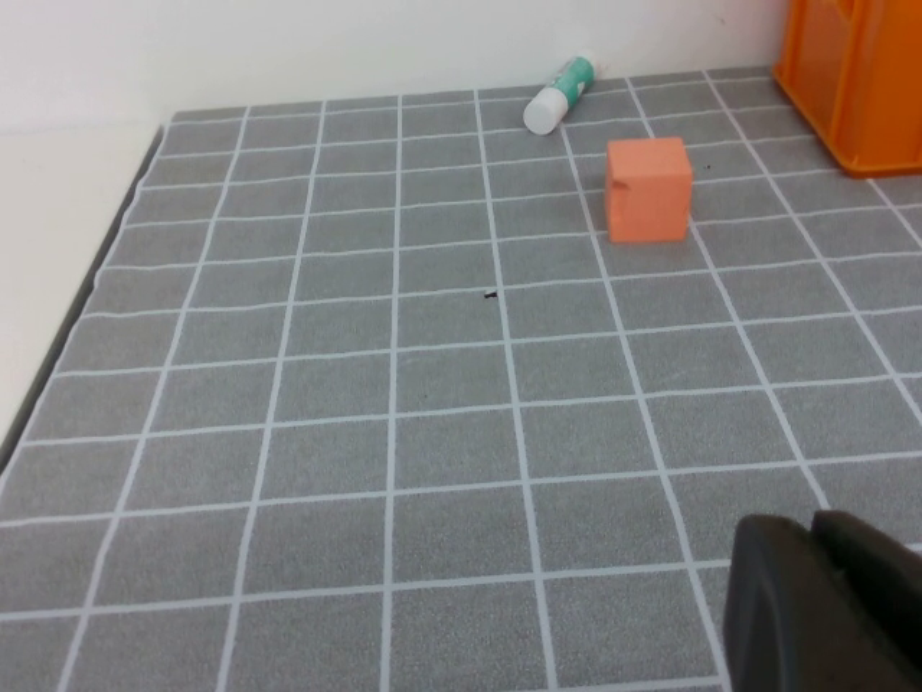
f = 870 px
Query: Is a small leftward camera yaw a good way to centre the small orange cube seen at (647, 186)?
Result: no
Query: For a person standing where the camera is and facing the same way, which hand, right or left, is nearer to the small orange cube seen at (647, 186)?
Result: right
